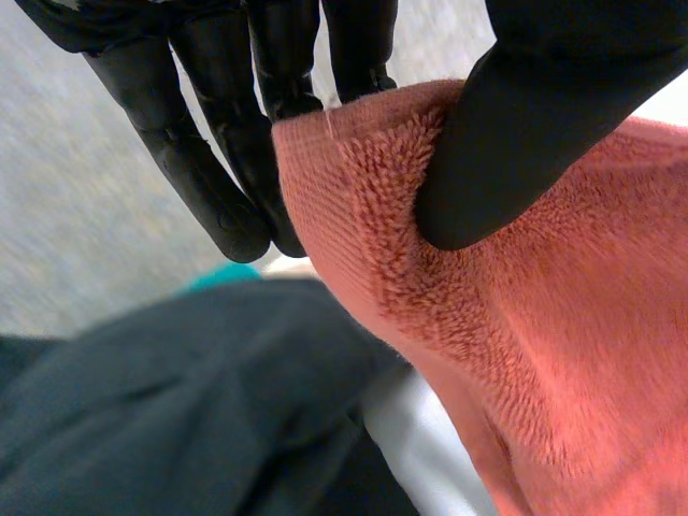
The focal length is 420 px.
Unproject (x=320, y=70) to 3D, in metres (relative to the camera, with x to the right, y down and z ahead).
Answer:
(-0.038, -0.300, 0.660)

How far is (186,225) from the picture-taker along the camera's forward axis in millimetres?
596

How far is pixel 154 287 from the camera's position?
23.78 inches

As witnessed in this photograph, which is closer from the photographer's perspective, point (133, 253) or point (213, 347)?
point (213, 347)

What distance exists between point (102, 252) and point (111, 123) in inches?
6.64

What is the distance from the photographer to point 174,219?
588 mm

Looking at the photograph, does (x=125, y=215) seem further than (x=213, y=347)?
Yes

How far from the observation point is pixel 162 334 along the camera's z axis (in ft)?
0.904

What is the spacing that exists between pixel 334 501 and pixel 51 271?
50.5cm

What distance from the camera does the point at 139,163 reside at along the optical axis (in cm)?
55.0

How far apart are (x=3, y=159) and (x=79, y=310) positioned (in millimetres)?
207

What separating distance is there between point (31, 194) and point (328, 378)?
0.483m

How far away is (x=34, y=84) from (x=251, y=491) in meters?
0.524

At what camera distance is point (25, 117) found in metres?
0.486

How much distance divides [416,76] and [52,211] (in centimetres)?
56.1

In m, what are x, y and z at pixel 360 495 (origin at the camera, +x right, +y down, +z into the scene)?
(0.009, 0.138, 0.248)

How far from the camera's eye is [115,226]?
56.0 cm

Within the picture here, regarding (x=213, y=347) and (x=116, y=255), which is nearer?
(x=213, y=347)

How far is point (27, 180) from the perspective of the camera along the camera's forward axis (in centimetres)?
50.5

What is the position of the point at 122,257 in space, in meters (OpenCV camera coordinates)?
(-0.305, -0.006, 0.574)

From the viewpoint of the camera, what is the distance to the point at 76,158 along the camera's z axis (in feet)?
1.704
